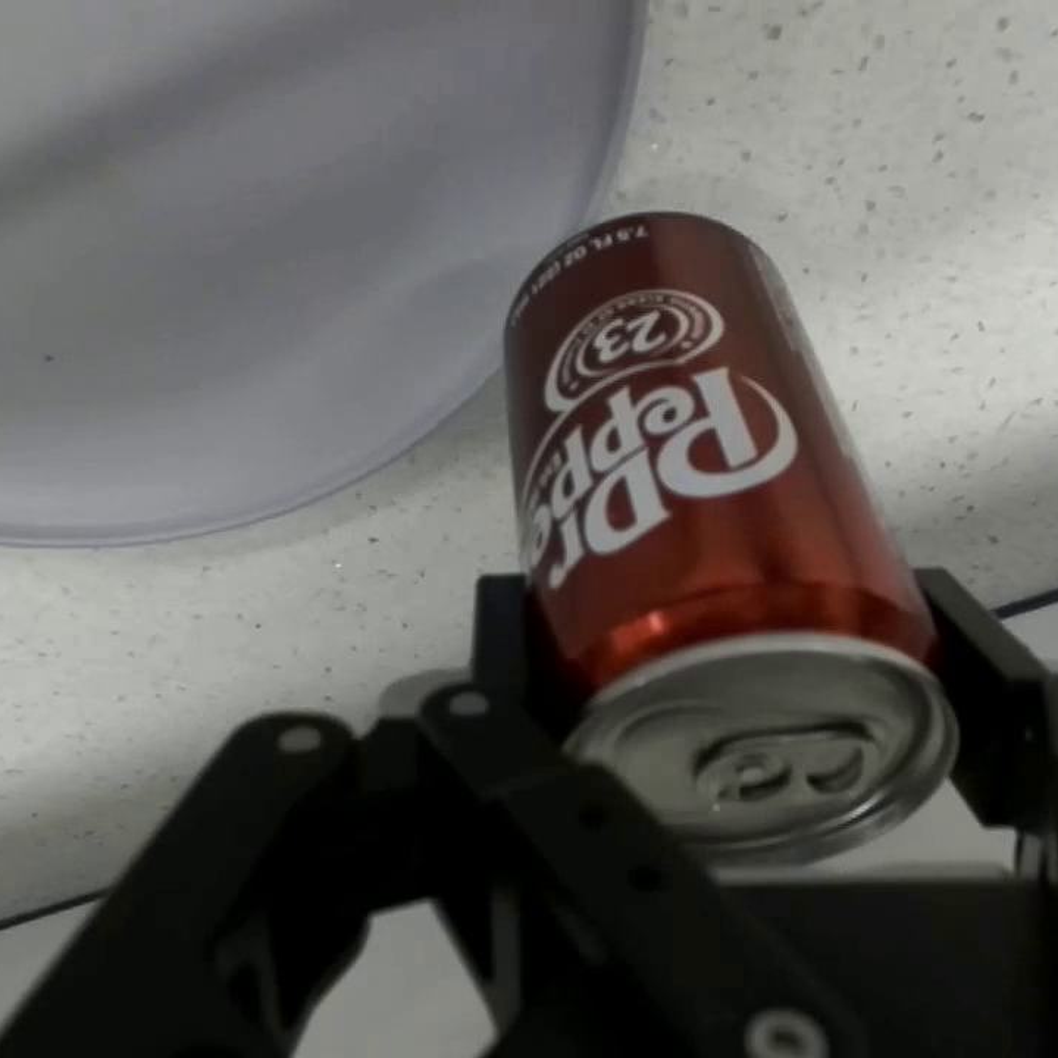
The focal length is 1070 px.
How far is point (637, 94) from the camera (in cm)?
21.2
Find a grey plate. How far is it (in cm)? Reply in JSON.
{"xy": [47, 269], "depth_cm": 24.3}
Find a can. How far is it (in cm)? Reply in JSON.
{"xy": [720, 578], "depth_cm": 13.0}
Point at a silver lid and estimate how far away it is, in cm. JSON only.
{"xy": [779, 736], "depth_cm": 13.8}
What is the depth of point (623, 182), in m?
0.243
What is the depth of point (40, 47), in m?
0.210
